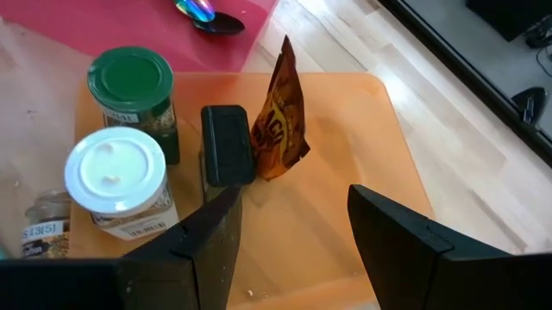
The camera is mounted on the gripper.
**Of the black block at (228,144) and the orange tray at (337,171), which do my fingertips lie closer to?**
black block

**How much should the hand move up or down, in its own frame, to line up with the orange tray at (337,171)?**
2.6 inches down

